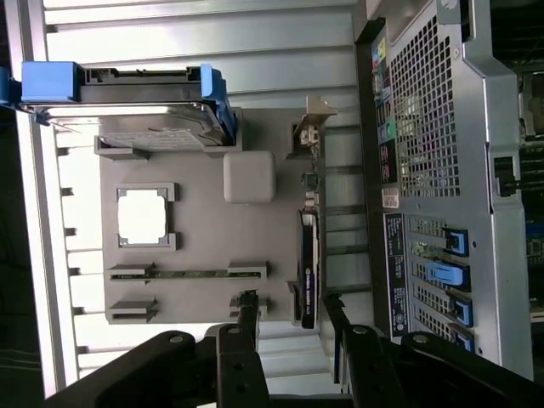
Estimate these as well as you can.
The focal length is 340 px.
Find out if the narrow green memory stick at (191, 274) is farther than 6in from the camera yes
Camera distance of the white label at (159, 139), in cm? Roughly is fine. 25cm
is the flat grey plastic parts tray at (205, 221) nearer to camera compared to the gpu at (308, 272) no
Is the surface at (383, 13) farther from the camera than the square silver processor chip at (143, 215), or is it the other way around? the square silver processor chip at (143, 215)
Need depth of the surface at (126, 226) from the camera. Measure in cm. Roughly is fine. 31cm
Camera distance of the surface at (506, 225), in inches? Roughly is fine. 7in
